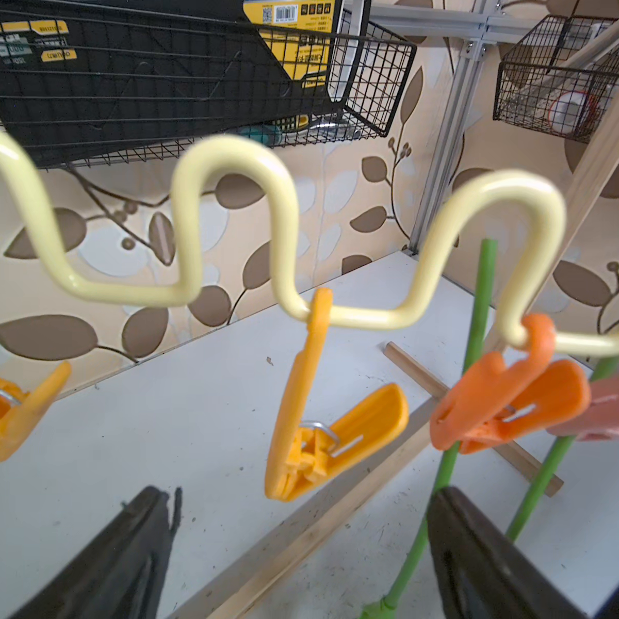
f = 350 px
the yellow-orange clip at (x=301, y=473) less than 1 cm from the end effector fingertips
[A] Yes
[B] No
B
